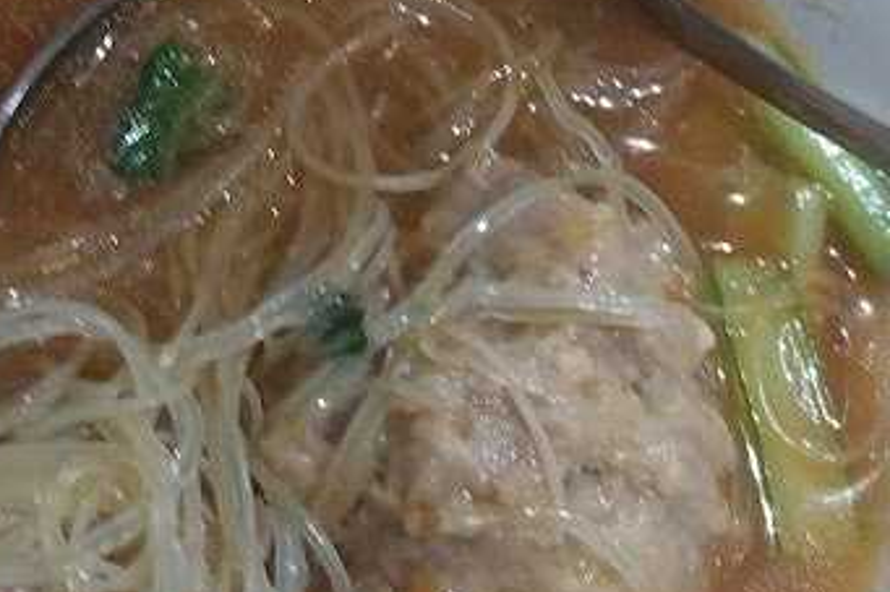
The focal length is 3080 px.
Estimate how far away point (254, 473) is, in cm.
39.1
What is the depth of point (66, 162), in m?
0.42
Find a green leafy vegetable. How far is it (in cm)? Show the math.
Location: (784, 408)
Edges: (745, 259), (826, 554)
Size in the image = √((826 − 745)² + (554 − 259)²) = 306 px
True size ≈ 4.0 cm
Distance = focal length × true size ÷ size in the image = 3080 × 4.0 ÷ 306 = 40.3 cm
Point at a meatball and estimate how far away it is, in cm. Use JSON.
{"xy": [549, 488], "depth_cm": 37.4}
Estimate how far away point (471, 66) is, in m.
0.43
